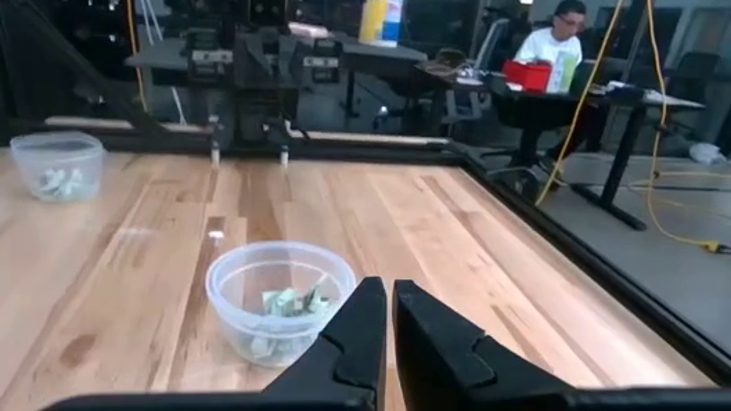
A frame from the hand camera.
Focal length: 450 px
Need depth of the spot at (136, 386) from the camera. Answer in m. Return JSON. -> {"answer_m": 0.277}
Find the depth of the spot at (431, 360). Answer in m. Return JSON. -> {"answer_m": 0.072}
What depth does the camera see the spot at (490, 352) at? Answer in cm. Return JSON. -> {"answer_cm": 6.9}
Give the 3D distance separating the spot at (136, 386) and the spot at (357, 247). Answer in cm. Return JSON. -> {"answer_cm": 26.0}
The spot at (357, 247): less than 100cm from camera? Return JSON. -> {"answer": true}
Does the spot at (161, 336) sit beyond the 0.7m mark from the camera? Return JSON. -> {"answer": false}
